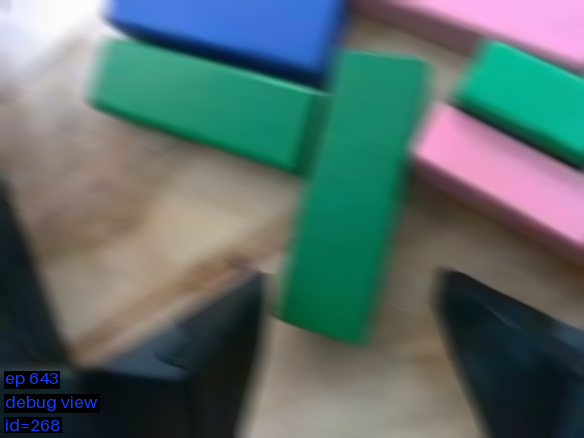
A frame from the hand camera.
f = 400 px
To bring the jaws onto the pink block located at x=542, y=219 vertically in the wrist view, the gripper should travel 2.8 cm up.
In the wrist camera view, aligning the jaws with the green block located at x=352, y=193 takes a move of 0.4 cm left and 2.9 cm up.
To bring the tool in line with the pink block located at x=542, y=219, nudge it right.
